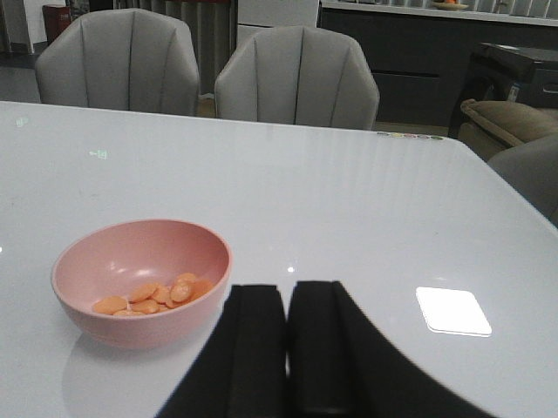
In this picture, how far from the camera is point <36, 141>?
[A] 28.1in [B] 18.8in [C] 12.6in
[A] 28.1in
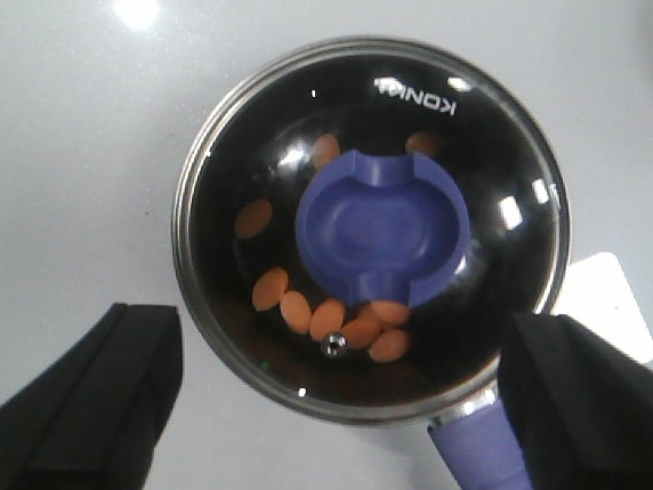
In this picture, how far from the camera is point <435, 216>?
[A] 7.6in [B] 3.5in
[A] 7.6in
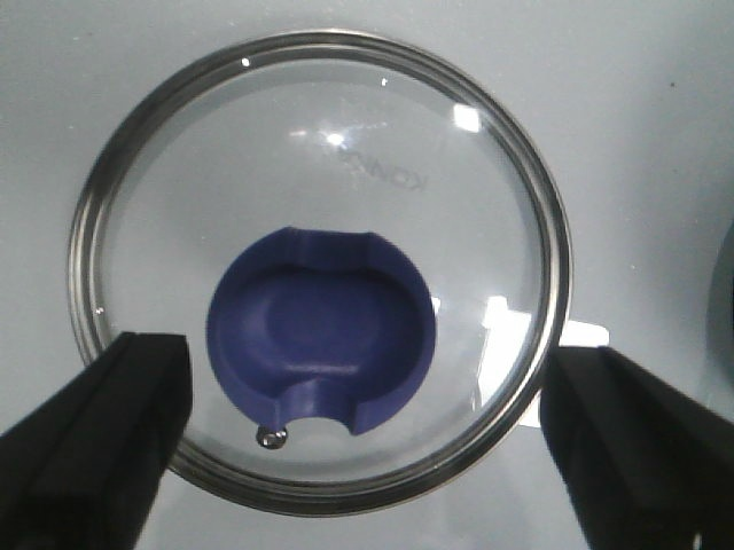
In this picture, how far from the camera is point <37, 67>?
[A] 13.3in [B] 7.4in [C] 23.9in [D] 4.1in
[B] 7.4in
